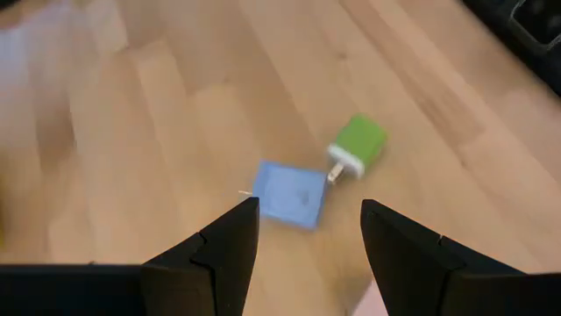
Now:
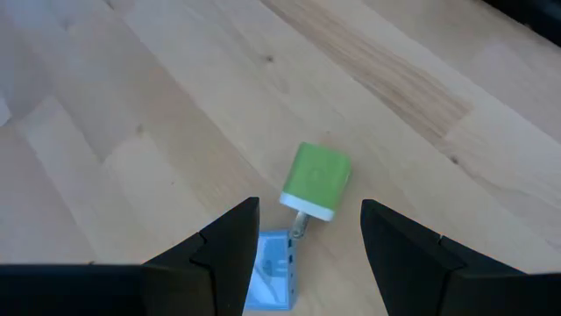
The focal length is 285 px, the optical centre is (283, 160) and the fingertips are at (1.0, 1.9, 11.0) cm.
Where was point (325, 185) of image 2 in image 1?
[365, 146]
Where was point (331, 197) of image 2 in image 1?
[366, 156]
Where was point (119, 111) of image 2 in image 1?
[214, 63]
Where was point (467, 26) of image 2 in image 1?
[501, 74]
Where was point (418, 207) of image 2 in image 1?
[427, 190]
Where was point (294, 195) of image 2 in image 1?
[340, 146]
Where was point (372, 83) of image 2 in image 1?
[415, 93]
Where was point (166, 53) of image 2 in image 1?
[263, 32]
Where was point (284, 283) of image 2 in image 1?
[315, 212]
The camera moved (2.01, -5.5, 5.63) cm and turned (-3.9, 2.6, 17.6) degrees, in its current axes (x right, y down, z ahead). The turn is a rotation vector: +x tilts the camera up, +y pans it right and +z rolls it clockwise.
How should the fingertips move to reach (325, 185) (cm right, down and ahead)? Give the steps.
Match in image 1: (365, 146)
Lens distortion: small
Without the rotation = (365, 146) rotated by (3.9, -2.6, -17.6) degrees = (341, 105)
Parallax in y = 105 − 185 = -80 px
Pixels from centre = 105 − 160 = -55 px
Depth = (focal length × move down − pixels from centre × move ahead) ÷ parallax = (285 × (-5.5) − (-55) × 5.63) ÷ (-80) = (-1567.5 − (-309.65)) ÷ (-80) = -1257.85 ÷ (-80) = 15.7 cm
Right of the camera = (x − centre x) × depth ÷ focal length = (325 − 283) × 15.7 ÷ 285 = 2.3 cm
Down from the camera = (y − centre y) × depth ÷ focal length = (185 − 160) × 15.7 ÷ 285 = 1.4 cm
Offset = (right, down, depth) − fingertips = (2.3, 1.4, 15.7) − (1.0, 1.9, 11.0) = (1.3, -0.5, 4.7) cm
Is that point where the fingertips would close? no
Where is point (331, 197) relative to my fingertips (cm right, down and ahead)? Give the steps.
Match in image 1: (366, 156)
Lens distortion: small
Without the rotation = (366, 156) rotated by (3.9, -2.6, -17.6) degrees = (345, 114)
Parallax in y = 114 − 197 = -83 px
Pixels from centre = 114 − 160 = -46 px
Depth = (focal length × move down − pixels from centre × move ahead) ÷ parallax = (285 × (-5.5) − (-46) × 5.63) ÷ (-83) = (-1567.5 − (-258.98)) ÷ (-83) = -1308.52 ÷ (-83) = 15.8 cm
Right of the camera = (x − centre x) × depth ÷ focal length = (331 − 283) × 15.8 ÷ 285 = 2.7 cm
Down from the camera = (y − centre y) × depth ÷ focal length = (197 − 160) × 15.8 ÷ 285 = 2.1 cm
Offset = (right, down, depth) − fingertips = (2.7, 2.1, 15.8) − (1.0, 1.9, 11.0) = (1.7, 0.2, 4.8) cm
Is that point where the fingertips would close? no
